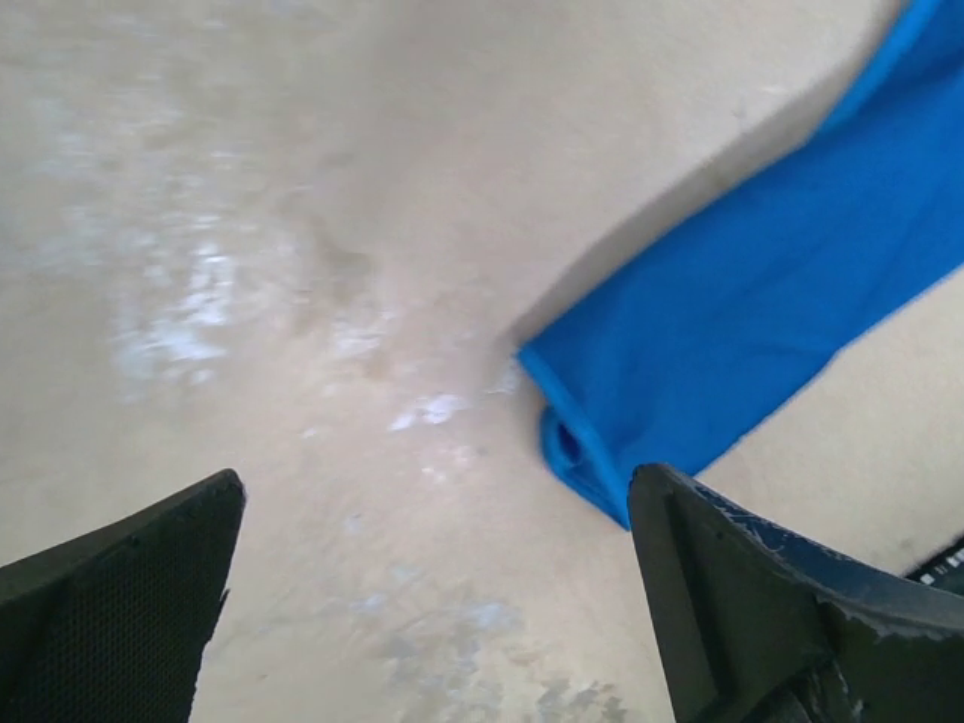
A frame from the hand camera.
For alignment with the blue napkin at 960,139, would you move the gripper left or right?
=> right
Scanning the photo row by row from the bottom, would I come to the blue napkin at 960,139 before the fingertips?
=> nope
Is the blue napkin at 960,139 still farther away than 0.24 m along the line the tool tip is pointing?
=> nope
